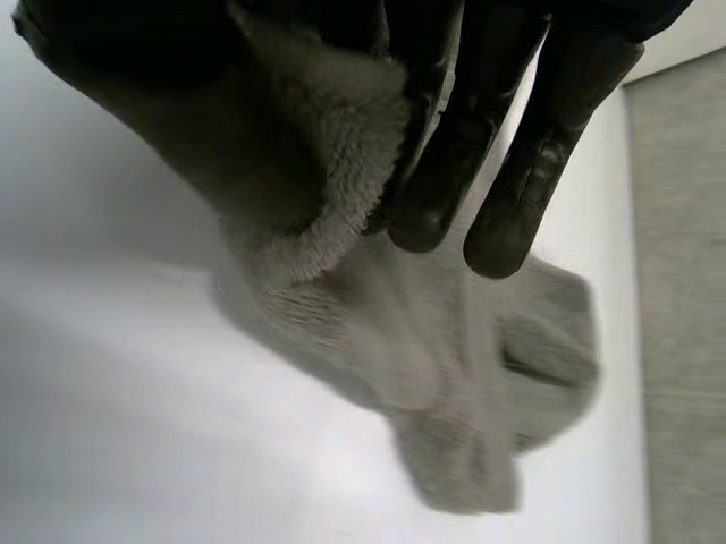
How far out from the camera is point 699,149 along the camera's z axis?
0.68 meters

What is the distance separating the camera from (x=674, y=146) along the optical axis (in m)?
0.71

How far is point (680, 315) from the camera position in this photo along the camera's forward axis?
59.3cm

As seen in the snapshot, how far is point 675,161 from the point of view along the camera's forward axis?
0.70 meters

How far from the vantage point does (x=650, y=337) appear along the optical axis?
0.60m

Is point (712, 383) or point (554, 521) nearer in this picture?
point (554, 521)

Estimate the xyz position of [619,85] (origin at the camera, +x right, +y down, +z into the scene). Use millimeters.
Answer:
(475, -333, 806)

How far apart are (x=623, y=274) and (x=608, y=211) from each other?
90mm

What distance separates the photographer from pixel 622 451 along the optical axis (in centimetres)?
50.0

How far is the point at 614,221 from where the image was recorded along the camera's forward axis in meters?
0.63

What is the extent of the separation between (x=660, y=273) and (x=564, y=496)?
0.40 m

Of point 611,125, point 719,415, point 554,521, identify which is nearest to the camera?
point 554,521

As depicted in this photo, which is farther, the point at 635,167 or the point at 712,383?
the point at 635,167

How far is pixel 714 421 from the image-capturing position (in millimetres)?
519

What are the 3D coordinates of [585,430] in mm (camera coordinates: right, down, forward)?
(225, 161, 441)

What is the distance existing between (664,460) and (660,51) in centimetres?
65.3

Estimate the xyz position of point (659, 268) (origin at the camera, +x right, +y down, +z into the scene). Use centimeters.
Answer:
(43.3, 0.0, 63.9)

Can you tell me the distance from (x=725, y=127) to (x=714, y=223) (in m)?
0.17

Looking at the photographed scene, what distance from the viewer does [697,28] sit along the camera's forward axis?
0.71 metres

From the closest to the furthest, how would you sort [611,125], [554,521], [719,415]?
1. [554,521]
2. [719,415]
3. [611,125]

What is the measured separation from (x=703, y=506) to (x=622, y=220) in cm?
37.5

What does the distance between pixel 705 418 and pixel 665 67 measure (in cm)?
59.5
